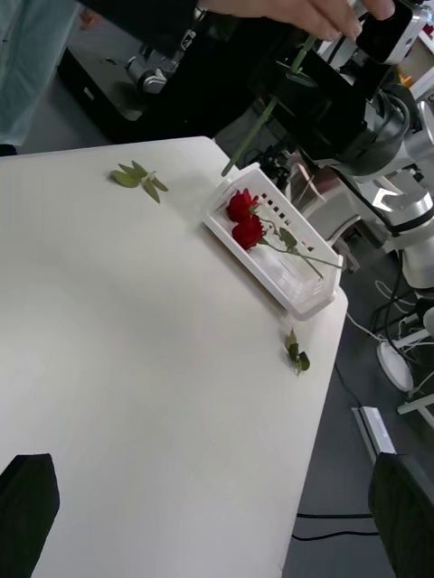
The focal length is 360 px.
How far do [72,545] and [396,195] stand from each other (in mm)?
552

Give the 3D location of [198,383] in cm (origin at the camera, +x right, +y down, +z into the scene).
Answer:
(-2.6, 14.9, 56.0)

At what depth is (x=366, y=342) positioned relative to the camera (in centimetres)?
296.6

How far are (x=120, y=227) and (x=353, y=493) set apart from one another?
1.892m

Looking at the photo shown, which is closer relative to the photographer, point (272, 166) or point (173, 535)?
point (173, 535)

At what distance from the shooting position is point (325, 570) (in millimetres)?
1525

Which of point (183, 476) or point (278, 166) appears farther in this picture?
point (278, 166)

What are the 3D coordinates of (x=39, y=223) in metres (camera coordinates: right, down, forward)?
(-0.264, -0.099, 0.530)

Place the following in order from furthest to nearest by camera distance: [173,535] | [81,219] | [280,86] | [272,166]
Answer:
[272,166] > [81,219] > [173,535] > [280,86]

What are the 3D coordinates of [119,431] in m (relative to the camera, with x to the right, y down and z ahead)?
(-0.118, 0.176, 0.436)

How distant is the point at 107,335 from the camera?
0.499 meters

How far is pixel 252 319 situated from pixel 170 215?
0.285m

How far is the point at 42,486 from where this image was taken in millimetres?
95

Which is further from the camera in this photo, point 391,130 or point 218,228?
point 218,228

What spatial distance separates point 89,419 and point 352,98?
0.434 metres

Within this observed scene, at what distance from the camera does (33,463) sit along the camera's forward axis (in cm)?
9.3

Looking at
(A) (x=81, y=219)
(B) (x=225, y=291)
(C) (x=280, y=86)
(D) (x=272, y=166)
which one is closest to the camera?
(C) (x=280, y=86)

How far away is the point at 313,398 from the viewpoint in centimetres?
73.5

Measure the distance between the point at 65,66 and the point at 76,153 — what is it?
1.866 metres

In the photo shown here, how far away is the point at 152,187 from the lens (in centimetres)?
77.6

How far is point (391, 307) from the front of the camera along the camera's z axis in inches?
143.17

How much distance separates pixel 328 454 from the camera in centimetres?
187.3

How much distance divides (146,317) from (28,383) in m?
0.205
